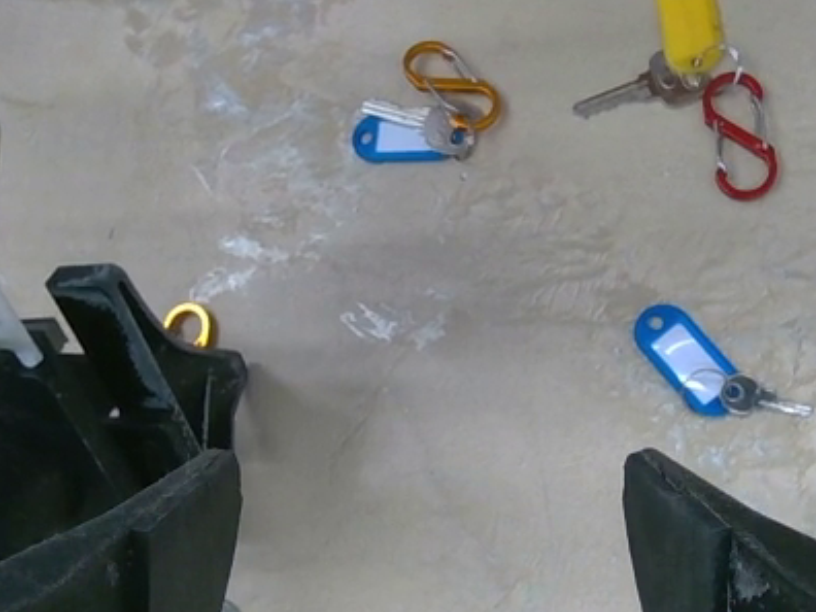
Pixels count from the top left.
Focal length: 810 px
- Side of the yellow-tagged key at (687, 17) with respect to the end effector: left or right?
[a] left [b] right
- [b]
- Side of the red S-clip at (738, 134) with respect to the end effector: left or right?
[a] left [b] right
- [b]
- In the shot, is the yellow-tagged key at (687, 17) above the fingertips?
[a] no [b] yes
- [b]
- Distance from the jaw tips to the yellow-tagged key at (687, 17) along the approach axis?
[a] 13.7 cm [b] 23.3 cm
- [b]
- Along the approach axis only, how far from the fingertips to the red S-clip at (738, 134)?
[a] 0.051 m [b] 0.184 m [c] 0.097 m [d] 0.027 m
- [b]
